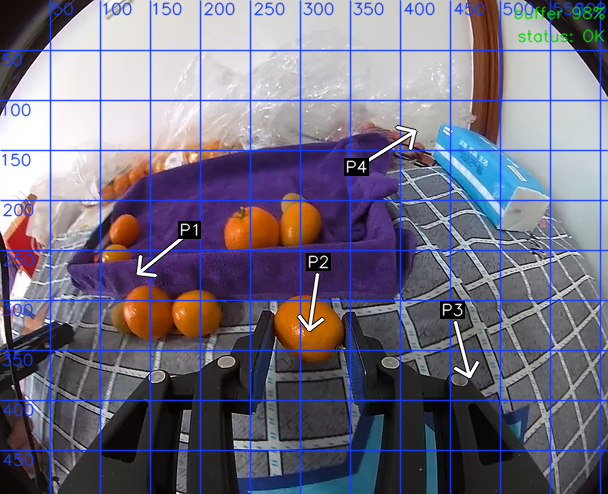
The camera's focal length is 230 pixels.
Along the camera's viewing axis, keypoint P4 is 32.7 centimetres out.
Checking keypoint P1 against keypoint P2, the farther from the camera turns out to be keypoint P1.
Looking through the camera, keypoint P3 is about 9.6 centimetres away.
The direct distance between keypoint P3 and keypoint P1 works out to 23.6 centimetres.
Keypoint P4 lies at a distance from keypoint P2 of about 38.0 centimetres.
